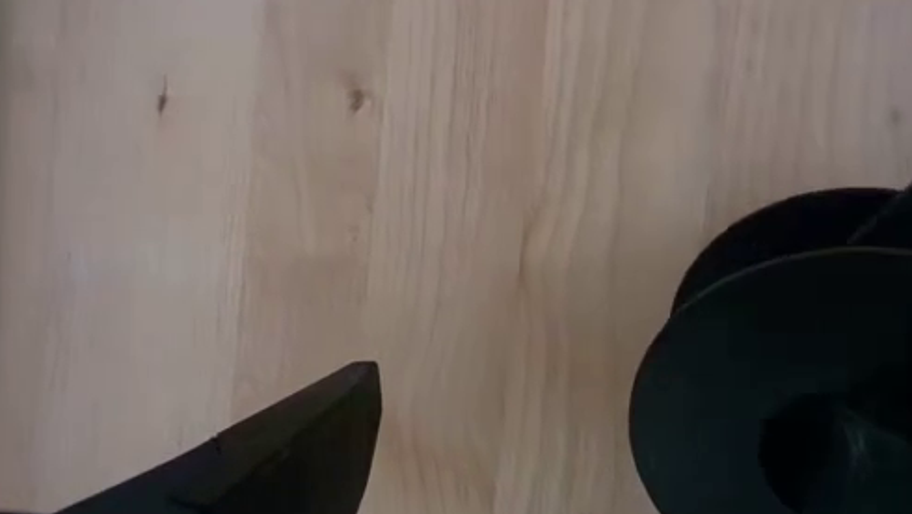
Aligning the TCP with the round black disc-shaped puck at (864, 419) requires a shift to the right.
